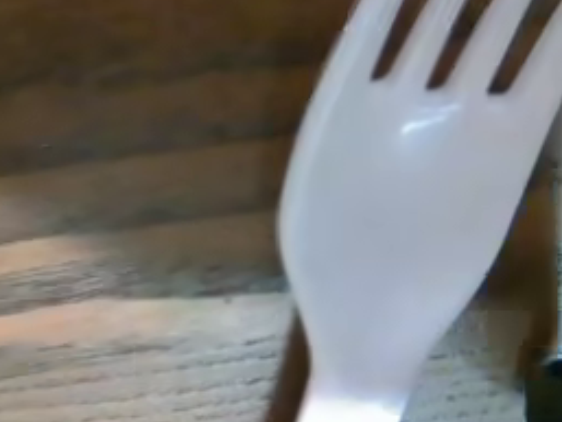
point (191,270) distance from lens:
0.09 m.
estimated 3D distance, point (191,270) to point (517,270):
0.04 m.
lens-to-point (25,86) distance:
0.07 m.
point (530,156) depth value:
0.08 m.
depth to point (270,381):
0.10 m.
